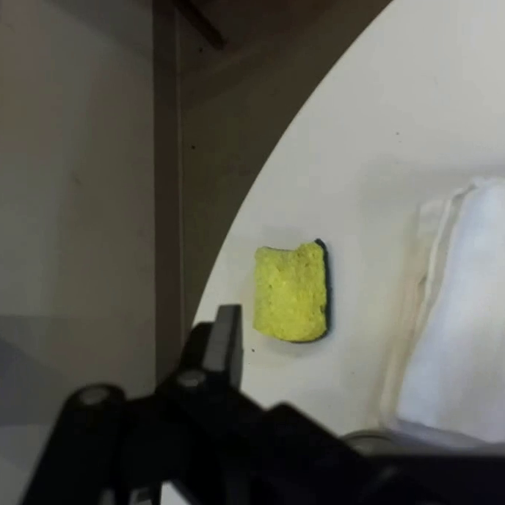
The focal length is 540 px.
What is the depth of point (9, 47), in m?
1.263
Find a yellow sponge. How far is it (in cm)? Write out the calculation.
Position in the image: (290, 274)
Opposite edges: (291, 250), (291, 340)
Size in the image = 340 - 250 = 90 px
Real size: about 6.2 cm
Depth = focal length * real size / size in the image = 540 * 6.2 / 90 = 37.2 cm
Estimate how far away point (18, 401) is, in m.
1.179
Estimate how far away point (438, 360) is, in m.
0.327
